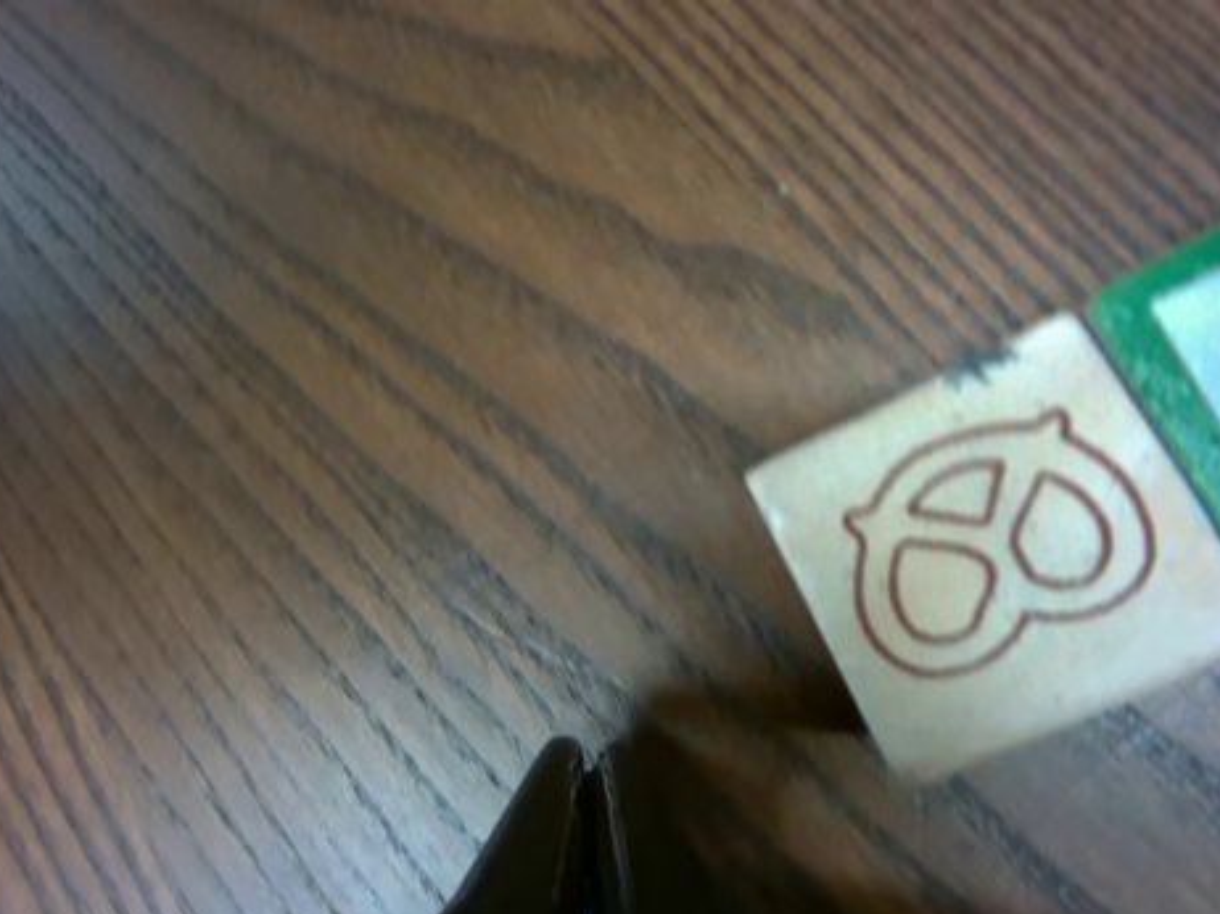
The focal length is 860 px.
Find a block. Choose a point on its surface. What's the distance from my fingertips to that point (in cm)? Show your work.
Where the fingertips would meet: at (584, 786), depth ≈ 9.5 cm
Block: at (1020, 579), depth ≈ 6.8 cm
Ahead = object depth − fingertip depth = 6.8 − 9.5 = -2.7 cm
Right of the fingertips ≈ 3.5 cm
Down from the fingertips ≈ -2.6 cm
Total distance = √(ahead² + right² + down²) = √((-2.7)² + 3.5² + (-2.6)²) = 5.1 cm
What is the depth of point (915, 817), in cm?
9.4
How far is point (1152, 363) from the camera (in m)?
0.067
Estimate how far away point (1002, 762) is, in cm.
9.2
